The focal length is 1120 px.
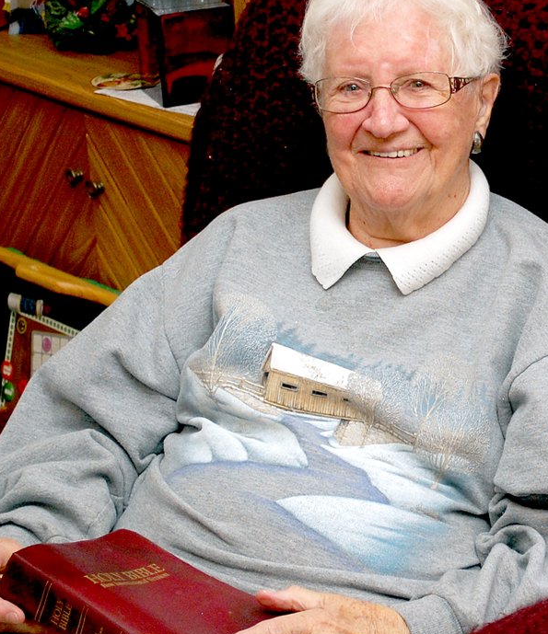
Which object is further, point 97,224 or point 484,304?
point 97,224

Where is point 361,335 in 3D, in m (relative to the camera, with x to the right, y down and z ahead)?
(0.11, 0.02, 1.42)

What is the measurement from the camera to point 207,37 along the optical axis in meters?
2.15

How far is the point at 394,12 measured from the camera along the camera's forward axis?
4.52ft

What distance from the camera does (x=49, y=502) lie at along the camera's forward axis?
4.80 ft

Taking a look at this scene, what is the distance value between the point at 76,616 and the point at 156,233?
1.17 meters

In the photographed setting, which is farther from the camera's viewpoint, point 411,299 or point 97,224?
point 97,224

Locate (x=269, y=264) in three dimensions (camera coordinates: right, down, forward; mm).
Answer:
(-6, -72, 1525)

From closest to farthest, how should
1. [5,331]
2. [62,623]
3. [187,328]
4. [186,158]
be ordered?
[62,623] → [187,328] → [186,158] → [5,331]

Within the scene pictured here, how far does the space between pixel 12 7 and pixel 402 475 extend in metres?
1.90

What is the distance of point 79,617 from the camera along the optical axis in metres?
1.20

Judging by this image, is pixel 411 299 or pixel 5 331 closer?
pixel 411 299

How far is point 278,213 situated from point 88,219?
92 cm

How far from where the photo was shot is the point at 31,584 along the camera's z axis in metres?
1.25

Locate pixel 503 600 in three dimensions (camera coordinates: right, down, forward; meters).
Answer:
(0.26, 0.32, 1.26)

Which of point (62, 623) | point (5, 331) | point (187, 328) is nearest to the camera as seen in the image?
point (62, 623)

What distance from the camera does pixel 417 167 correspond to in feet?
4.60

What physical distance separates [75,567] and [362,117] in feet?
2.13

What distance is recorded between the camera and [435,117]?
4.54 ft

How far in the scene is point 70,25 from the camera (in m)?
2.59

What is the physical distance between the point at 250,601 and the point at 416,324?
39cm

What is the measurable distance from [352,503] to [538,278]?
0.36 metres

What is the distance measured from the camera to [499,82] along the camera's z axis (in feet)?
4.77
